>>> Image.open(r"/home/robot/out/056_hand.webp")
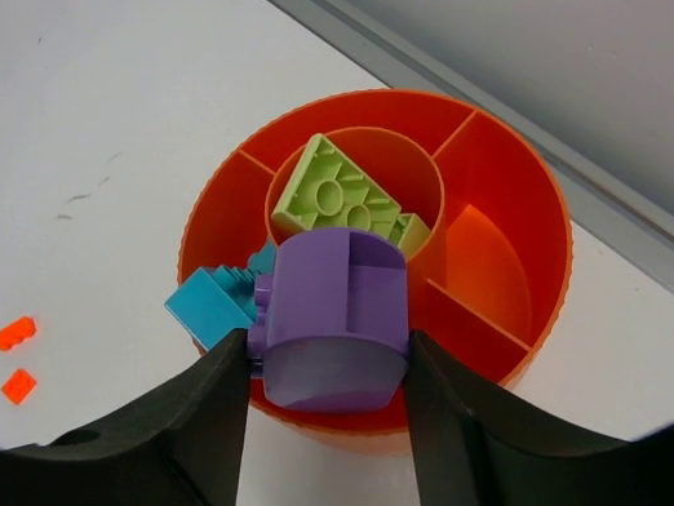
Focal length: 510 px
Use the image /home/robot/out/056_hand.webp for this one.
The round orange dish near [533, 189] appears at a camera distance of 20.6 centimetres.
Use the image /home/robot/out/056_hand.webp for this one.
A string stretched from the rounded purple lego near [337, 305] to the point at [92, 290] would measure 25.0 centimetres.
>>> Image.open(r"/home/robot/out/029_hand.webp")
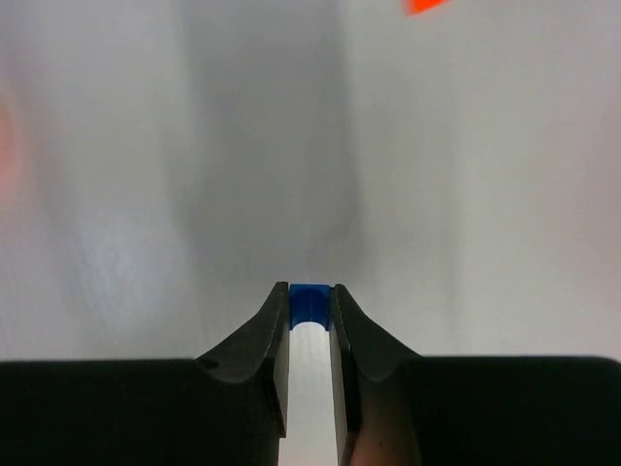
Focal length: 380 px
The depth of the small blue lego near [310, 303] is 14.2 centimetres.
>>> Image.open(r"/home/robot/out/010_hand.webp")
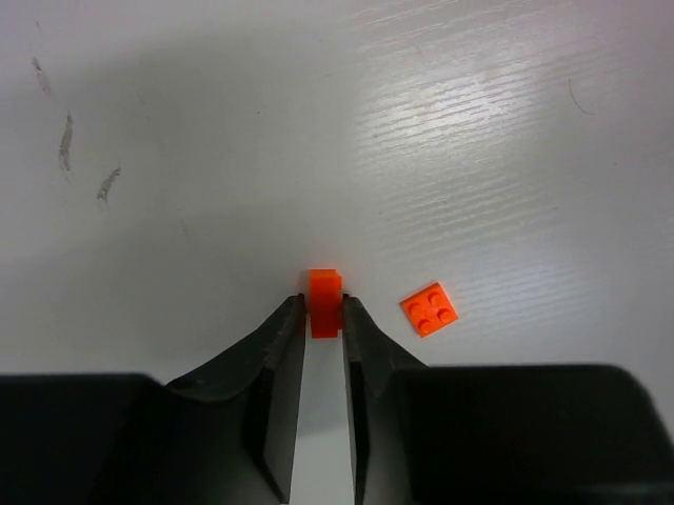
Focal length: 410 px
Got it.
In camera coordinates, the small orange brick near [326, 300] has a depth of 14.7 centimetres.
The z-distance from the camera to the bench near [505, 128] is 13.6 centimetres.
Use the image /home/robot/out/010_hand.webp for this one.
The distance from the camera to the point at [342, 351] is 15.9 centimetres.
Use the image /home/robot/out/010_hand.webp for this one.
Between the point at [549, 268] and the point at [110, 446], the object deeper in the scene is the point at [549, 268].
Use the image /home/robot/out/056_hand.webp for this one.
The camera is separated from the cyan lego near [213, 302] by 17.1 centimetres.
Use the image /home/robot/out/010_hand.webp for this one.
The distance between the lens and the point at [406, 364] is 8.2 centimetres.
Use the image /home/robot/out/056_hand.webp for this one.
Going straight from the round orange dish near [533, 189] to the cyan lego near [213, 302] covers 13.3 centimetres.
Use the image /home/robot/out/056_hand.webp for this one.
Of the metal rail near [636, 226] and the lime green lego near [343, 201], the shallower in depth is the lime green lego.
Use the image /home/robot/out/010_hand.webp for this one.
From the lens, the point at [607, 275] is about 15.4 centimetres away.
